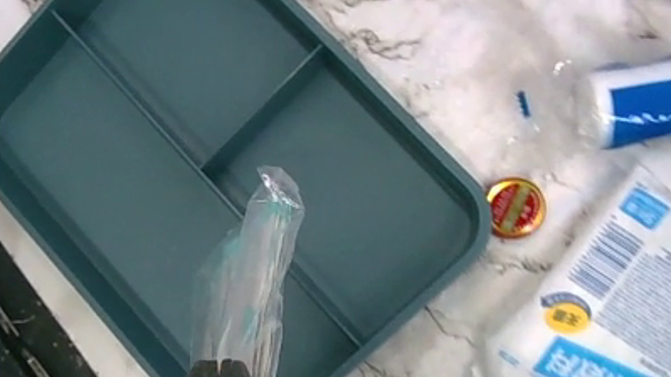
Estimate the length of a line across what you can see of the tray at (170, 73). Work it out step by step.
Real span ≈ 15.7 cm
Opposite edges: (87, 297), (339, 45)
Apparent span = √((339 − 87)² + (297 − 45)²) = 356 px
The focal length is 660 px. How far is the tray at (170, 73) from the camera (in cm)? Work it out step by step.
Depth = focal length × real span / apparent span = 660 × 15.7 / 356 = 29.1 cm
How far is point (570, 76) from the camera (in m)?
0.28
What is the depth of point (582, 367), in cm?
26.4
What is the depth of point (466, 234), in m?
0.29
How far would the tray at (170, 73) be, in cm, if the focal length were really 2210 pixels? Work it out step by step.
Depth = focal length × real span / apparent span = 2210 × 15.7 / 356 = 97.5 cm
